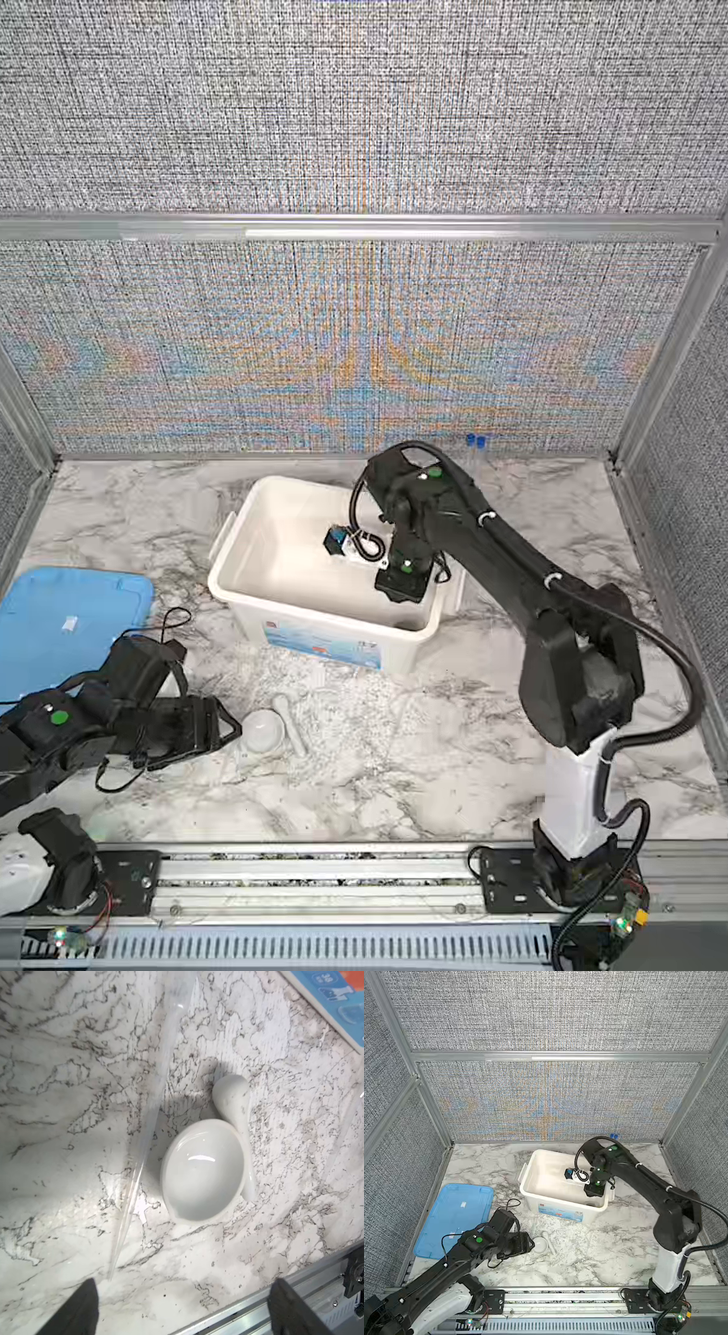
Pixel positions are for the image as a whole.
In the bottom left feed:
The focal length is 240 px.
- the white mortar bowl at column 202, row 1172 in-plane TCP correction: Right by 1.6 centimetres, then up by 0.3 centimetres
- approach-axis distance from the gripper tips to the white mortar bowl at column 202, row 1172: 8.2 centimetres
- jaws-to-white pestle at column 233, row 1100 translation: Right by 3.4 centimetres, then up by 4.7 centimetres, then forward by 9.0 centimetres
